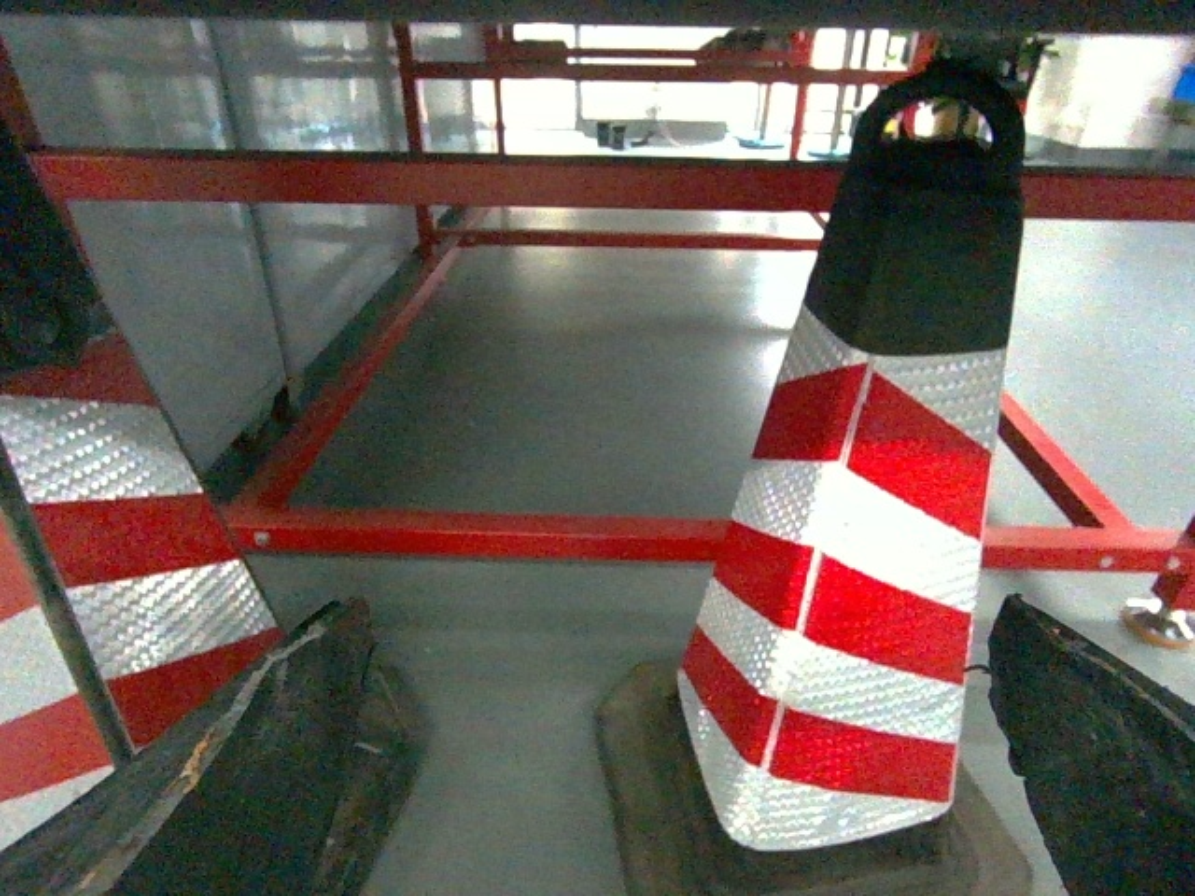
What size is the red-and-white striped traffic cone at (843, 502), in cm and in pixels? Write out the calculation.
Real span: about 54.2 cm
Edge pixels: (802, 848), (894, 88)
Span in the image = sqrt((894 - 802)^2 + (848 - 88)^2) = 766 px
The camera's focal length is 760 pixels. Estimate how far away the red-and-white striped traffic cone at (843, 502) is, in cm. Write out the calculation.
Distance = focal length * real span / span in the image = 760 * 54.2 / 766 = 53.8 cm
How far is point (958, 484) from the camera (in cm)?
47.9
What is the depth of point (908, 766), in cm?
57.6
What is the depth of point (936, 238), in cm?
41.8
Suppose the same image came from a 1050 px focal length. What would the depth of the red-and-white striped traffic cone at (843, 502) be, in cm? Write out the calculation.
Distance = focal length * real span / span in the image = 1050 * 54.2 / 766 = 74.3 cm
